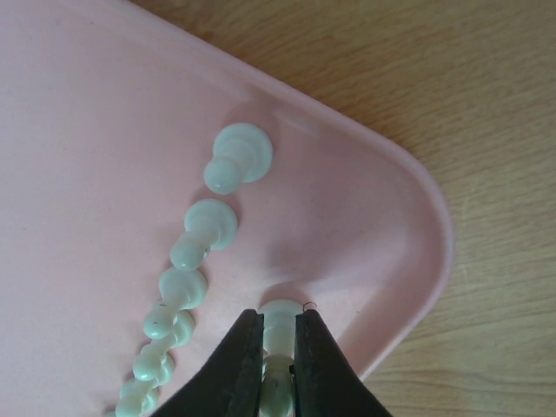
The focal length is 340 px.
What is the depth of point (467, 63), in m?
0.08
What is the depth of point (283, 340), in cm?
9.6
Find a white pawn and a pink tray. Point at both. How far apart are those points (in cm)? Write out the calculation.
White pawn: at (241, 149), depth ~ 8.5 cm
Pink tray: at (118, 102), depth ~ 9.4 cm
Offset in the image plane ~ 3.8 cm
Depth offset = 9.4 - 8.5 = 0.9 cm
Distance = sqrt(offset in the image plane**2 + depth offset**2) = sqrt(3.8**2 + 0.9**2) = 3.9 cm
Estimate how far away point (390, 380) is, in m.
0.12
